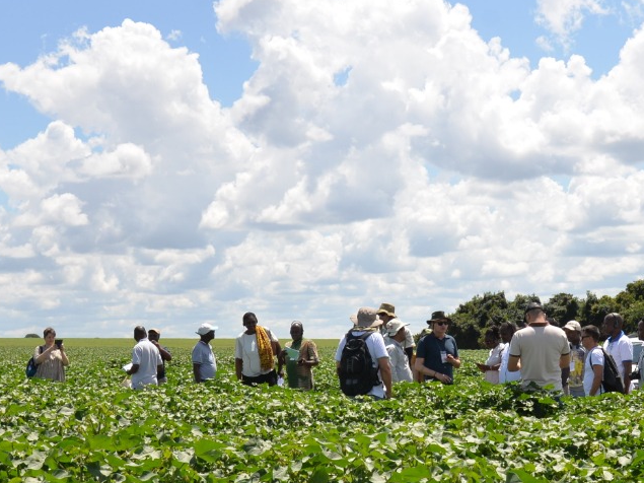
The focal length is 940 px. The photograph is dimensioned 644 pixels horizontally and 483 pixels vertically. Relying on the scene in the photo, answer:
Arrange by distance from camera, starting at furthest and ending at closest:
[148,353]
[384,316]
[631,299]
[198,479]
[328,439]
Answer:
[631,299]
[148,353]
[384,316]
[328,439]
[198,479]

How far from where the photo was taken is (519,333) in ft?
37.2

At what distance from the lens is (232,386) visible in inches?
504

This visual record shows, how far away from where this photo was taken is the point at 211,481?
481 cm

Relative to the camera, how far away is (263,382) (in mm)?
15135

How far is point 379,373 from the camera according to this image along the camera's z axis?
11.9 metres

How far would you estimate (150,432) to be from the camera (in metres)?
6.78

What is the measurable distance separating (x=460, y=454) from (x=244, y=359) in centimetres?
964

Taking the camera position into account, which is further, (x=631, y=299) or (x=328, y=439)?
(x=631, y=299)

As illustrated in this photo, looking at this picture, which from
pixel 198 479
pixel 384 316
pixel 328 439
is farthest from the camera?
pixel 384 316

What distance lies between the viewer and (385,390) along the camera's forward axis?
38.0 ft

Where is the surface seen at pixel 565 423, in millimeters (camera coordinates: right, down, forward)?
(2010, 1508, 7525)

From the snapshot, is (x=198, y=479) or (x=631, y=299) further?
(x=631, y=299)

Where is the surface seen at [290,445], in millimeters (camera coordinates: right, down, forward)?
(-184, 1213, 5560)

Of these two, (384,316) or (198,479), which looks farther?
(384,316)

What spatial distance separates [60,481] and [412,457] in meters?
1.87

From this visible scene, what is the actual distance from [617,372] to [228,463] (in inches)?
329

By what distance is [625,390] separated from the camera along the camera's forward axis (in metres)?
13.0

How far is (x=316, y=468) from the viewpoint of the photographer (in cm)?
487

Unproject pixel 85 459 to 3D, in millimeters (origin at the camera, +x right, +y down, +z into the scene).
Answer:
(-1307, 1220, 5379)

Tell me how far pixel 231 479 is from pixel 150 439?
1747 millimetres

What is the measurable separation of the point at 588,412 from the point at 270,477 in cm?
539

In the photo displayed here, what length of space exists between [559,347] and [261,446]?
621 centimetres
